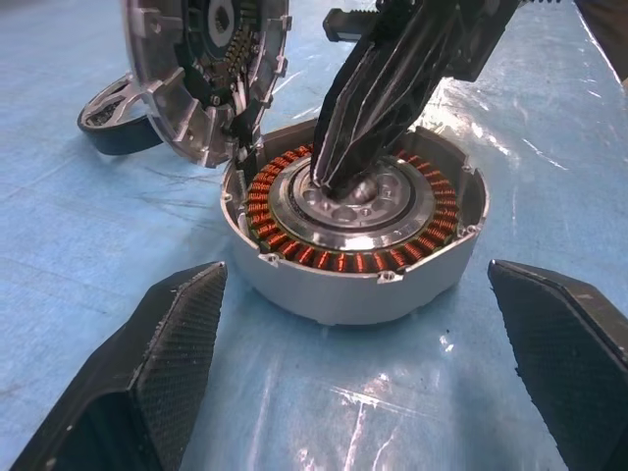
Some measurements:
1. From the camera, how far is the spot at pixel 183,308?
Roughly 76 mm from the viewpoint.
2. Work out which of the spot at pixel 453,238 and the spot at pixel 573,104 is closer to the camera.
The spot at pixel 453,238 is closer to the camera.
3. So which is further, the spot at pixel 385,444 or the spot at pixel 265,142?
The spot at pixel 265,142 is the farther one.
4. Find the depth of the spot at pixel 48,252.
I'd estimate 154 mm.
